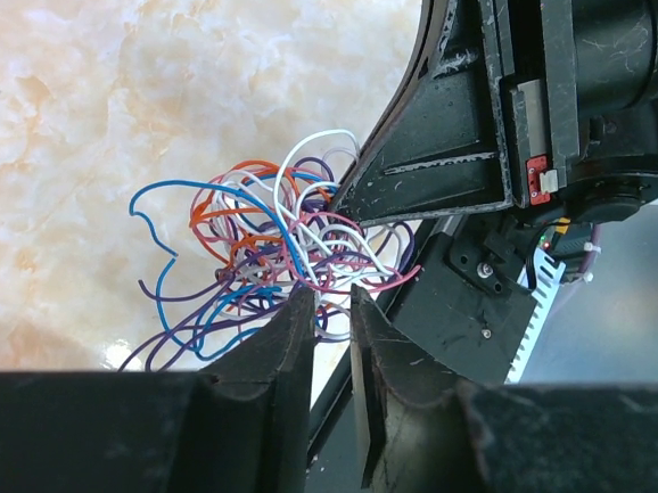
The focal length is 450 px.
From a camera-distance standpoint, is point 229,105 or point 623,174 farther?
point 229,105

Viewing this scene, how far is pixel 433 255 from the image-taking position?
0.37 meters

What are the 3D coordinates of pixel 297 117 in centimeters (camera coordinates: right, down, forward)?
(-2.5, -10.2, 34.9)

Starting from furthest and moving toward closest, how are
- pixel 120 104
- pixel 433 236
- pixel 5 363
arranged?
pixel 433 236 → pixel 120 104 → pixel 5 363

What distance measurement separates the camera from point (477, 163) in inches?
7.36

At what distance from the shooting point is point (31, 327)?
0.870 feet

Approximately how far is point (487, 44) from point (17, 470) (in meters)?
0.17

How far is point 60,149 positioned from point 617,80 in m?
0.31

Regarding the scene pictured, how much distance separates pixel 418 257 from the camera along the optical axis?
372 millimetres

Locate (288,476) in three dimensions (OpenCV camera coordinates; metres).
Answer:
(-0.007, 0.040, 0.077)

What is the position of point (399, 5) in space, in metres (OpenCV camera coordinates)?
(0.064, -0.222, 0.403)

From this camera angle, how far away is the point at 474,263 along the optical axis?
375 mm

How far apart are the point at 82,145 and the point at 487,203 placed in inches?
10.12

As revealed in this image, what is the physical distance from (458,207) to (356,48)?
24.4 cm

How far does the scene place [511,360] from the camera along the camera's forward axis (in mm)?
379

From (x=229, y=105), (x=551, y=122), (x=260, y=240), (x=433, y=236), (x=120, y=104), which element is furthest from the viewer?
(x=433, y=236)

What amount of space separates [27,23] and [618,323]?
55.3cm

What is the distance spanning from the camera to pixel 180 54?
32.3 centimetres

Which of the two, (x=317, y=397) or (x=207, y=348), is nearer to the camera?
(x=207, y=348)

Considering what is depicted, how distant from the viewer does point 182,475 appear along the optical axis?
0.04 metres

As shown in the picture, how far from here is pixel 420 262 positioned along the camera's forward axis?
0.37 meters

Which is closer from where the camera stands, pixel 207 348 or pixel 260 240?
pixel 260 240

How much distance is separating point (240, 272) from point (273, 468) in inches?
5.39
